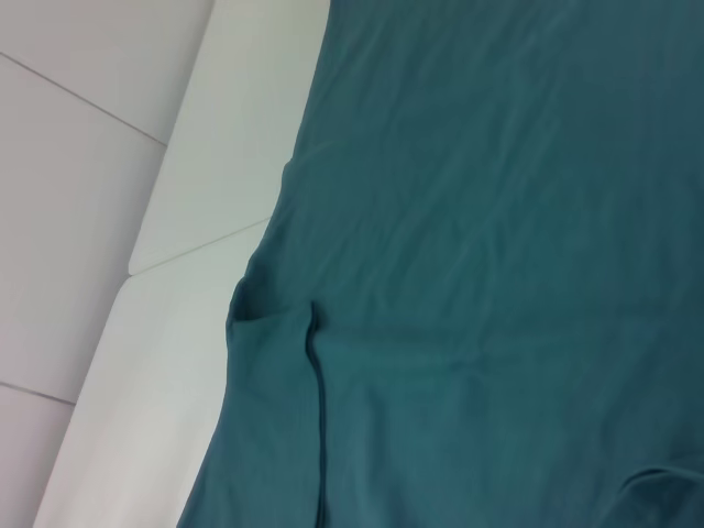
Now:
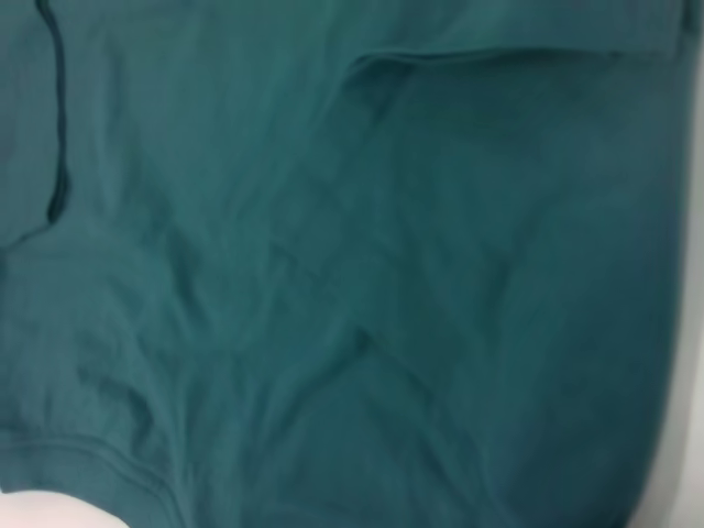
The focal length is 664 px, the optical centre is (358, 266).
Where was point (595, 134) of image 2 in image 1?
out of view
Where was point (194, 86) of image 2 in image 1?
[457, 448]
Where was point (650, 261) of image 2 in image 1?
out of view
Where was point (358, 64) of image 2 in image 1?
[639, 460]
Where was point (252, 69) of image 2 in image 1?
[519, 443]
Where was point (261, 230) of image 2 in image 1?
out of view
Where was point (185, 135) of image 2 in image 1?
[450, 498]
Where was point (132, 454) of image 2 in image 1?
out of view
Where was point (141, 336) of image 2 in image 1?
out of view
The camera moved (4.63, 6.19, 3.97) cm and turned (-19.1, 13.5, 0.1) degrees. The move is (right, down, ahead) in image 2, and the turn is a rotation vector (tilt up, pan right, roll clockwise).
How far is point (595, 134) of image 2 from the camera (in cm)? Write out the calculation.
Match in image 1: out of view, so can't triangulate
Depth by eye ≈ 20.5 cm
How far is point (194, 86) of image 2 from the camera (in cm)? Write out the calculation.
Match in image 1: (457, 448)
Lens distortion: small
Without the rotation = (457, 448) rotated by (19.1, -13.5, -0.1) degrees = (298, 221)
Shift in y = 221 - 86 = 135 px
Pixels from centre = 221 - 266 = -45 px
Depth = (focal length · move down - pixels from centre · move ahead) / shift = (664 · 6.19 - (-45) · 3.97) / 135 = (4110.16 - (-178.65)) / 135 = 4288.81 / 135 = 31.8 cm
